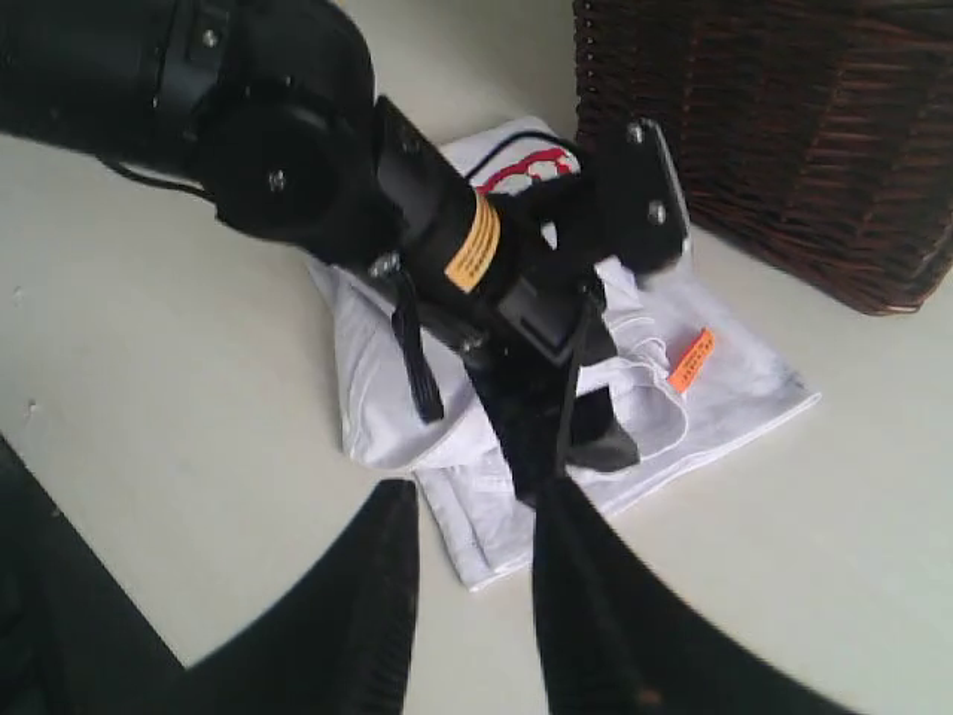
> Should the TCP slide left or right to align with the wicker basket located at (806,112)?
right
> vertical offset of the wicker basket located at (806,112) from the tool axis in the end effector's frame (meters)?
up 0.040 m
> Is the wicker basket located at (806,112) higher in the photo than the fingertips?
yes
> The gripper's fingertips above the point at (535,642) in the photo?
yes
